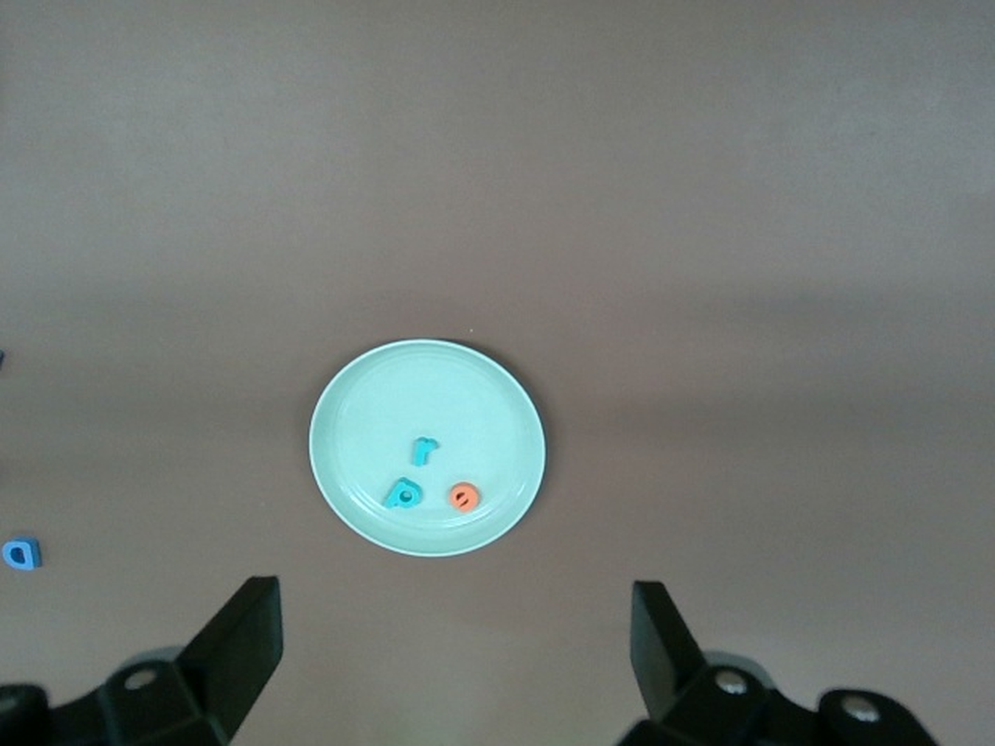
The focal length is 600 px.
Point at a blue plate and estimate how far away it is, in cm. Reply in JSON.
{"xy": [423, 418], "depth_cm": 51.2}
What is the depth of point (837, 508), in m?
0.526
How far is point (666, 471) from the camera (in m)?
0.523
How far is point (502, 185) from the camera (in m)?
0.460
